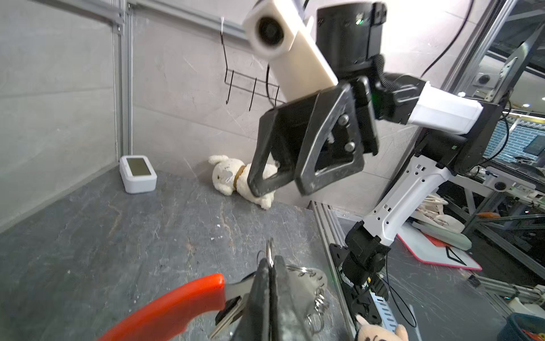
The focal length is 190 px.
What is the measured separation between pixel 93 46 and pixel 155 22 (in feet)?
0.570

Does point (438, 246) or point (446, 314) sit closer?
point (446, 314)

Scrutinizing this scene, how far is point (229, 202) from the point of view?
2.097 ft

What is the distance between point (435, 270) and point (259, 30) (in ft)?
2.746

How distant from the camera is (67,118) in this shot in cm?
48.2

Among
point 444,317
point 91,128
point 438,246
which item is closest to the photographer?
point 444,317

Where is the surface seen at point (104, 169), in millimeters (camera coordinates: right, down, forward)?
(-542, 21, 613)

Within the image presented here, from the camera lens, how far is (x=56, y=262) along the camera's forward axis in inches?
13.94

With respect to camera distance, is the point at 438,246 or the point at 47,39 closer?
the point at 47,39

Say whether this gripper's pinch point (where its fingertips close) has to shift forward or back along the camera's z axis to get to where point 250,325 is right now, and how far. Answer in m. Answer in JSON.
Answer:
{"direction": "back", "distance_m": 0.034}

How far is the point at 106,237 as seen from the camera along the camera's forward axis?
0.421 m

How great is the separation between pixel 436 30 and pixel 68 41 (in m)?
0.979

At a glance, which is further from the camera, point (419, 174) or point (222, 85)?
point (222, 85)

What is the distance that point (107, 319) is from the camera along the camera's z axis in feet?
1.003

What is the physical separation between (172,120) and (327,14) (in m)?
0.634

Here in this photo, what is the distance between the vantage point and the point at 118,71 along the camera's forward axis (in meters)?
0.593

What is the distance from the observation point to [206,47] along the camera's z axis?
58.9cm

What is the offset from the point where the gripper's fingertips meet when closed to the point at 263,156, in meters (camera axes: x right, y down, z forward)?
(-0.007, -0.056, 0.060)

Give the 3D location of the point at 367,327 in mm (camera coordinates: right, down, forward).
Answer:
(164, 266, 328)

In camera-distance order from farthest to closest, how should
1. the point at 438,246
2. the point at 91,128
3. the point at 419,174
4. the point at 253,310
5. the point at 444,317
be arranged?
1. the point at 438,246
2. the point at 91,128
3. the point at 444,317
4. the point at 419,174
5. the point at 253,310

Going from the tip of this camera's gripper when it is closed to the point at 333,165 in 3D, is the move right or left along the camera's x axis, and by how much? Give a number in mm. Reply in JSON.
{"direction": "right", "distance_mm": 48}

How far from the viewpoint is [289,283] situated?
77mm

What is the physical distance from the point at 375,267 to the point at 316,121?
1.391ft

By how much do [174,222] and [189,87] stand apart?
404 mm

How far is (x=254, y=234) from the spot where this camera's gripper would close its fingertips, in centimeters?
47.9

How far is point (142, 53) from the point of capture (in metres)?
0.597

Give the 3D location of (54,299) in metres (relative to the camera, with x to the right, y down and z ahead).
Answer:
(-0.353, 0.207, 0.309)
